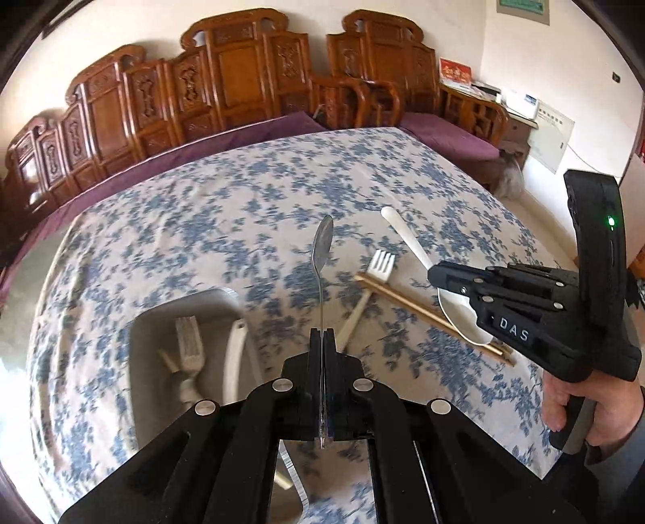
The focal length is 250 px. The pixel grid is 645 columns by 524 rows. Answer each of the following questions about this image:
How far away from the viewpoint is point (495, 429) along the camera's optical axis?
0.542 feet

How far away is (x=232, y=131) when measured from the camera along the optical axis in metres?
0.937

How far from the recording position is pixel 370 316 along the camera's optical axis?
25.5 centimetres

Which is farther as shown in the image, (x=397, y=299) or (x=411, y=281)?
(x=411, y=281)

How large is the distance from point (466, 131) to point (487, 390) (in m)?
1.392

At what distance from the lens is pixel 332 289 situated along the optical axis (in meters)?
0.276

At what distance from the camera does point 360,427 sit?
0.216 feet

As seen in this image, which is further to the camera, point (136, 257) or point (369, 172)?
point (369, 172)

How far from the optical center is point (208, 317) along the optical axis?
232mm

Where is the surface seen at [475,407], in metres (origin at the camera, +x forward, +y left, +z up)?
(0.184, -0.152, -0.131)

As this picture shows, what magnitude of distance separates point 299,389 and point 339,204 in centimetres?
32.5

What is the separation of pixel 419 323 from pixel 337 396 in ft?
0.643

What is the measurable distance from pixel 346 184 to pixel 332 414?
0.399 m

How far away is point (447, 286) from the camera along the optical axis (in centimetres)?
17.7

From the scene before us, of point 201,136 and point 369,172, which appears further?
point 201,136

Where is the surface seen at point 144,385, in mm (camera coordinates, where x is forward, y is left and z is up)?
(169, 164, -104)

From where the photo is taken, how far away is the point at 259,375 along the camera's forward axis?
0.215m

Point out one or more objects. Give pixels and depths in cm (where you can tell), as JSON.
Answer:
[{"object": "wall", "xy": [564, 61]}, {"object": "carved wooden bench", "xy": [242, 93], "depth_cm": 89.8}]
